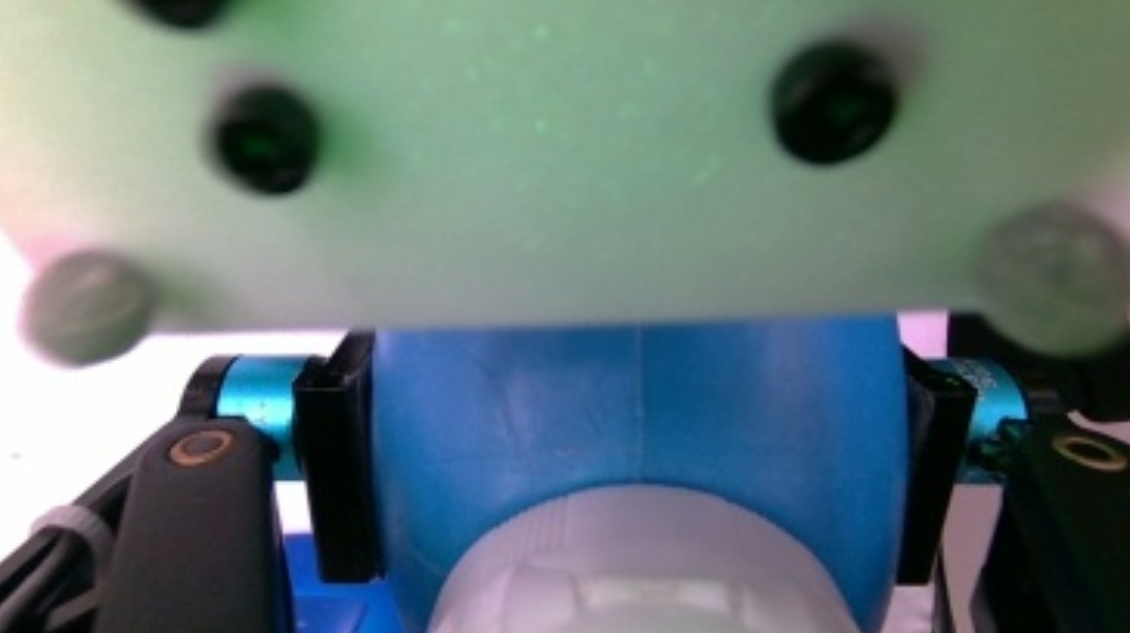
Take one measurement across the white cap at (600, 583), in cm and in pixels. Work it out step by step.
Physical size ~ 3.6 cm
Edge pixels: (448, 583), (830, 583)
Apparent size = 830 - 448 = 382 px
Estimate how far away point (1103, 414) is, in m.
0.355
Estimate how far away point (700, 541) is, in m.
0.062
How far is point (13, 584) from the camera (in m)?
0.064
